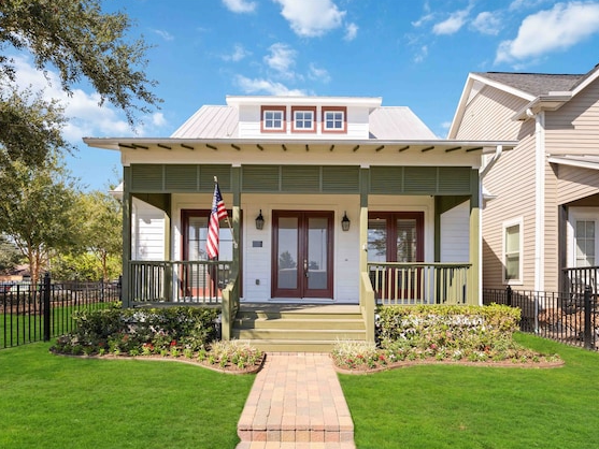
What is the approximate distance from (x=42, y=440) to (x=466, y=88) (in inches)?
630

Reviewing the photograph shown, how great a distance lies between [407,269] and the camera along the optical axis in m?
8.96

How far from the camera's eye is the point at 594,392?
18.3 feet

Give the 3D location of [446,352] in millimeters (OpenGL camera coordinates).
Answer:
(2562, -2232, -7468)

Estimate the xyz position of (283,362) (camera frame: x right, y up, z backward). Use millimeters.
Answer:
(-267, -2304, -7207)

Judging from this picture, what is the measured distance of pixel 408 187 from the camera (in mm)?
8991

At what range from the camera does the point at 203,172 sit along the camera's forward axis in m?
9.05

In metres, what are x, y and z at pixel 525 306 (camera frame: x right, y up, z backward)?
(5.98, -2.18, -11.35)

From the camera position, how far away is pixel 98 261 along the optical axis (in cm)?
2920

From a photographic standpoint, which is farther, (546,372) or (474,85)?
(474,85)

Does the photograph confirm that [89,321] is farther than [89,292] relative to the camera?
No

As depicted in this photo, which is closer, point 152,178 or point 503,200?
point 152,178

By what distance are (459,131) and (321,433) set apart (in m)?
15.4

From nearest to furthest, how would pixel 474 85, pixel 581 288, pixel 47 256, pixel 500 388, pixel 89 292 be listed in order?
pixel 500 388, pixel 581 288, pixel 89 292, pixel 474 85, pixel 47 256

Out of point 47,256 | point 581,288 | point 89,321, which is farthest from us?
point 47,256

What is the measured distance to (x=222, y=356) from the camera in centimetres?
686

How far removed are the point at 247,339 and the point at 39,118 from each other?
8642 millimetres

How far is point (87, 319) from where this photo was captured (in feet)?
26.6

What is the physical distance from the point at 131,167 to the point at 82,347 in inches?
143

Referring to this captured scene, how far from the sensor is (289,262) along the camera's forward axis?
430 inches

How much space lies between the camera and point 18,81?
10.9 metres

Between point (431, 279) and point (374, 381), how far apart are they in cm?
525

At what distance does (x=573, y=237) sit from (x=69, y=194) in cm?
1862
